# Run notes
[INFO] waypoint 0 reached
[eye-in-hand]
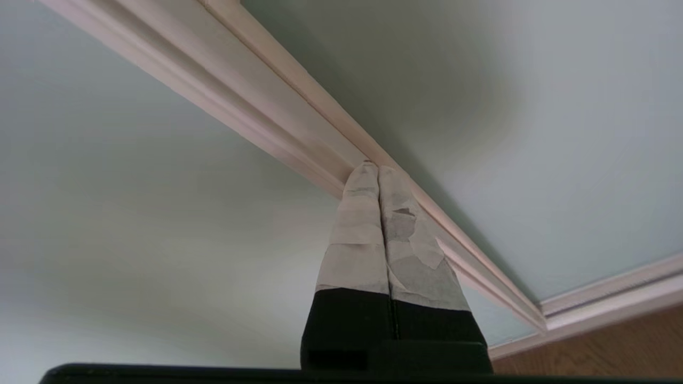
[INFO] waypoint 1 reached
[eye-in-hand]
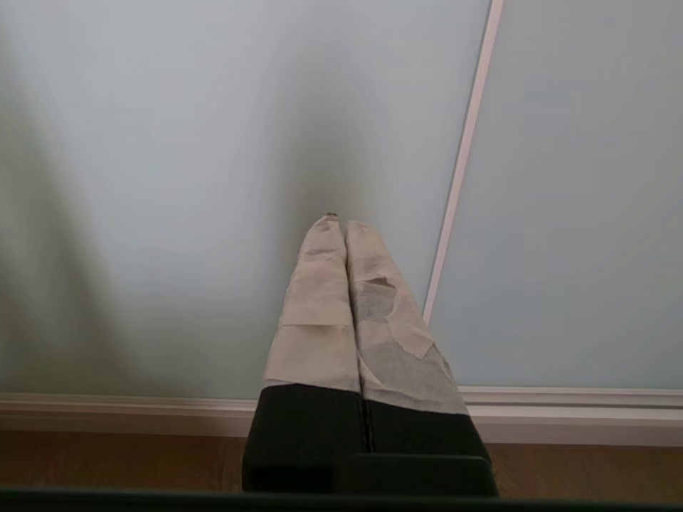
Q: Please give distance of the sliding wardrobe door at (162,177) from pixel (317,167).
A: 18.1 cm
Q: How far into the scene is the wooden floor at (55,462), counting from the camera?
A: 73.9 cm
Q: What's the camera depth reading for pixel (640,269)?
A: 62.7 cm
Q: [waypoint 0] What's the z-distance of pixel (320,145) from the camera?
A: 20.3 cm
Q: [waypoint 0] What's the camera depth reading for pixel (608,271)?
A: 59.3 cm
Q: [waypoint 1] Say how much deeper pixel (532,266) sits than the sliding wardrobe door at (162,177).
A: 9.7 cm
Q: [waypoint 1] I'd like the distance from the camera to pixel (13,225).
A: 55.0 cm
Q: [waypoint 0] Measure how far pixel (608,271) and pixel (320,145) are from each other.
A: 63.7 cm
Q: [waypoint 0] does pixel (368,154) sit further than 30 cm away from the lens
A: nope
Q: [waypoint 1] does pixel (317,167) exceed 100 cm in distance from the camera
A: nope
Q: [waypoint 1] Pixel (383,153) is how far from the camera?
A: 52.2 cm
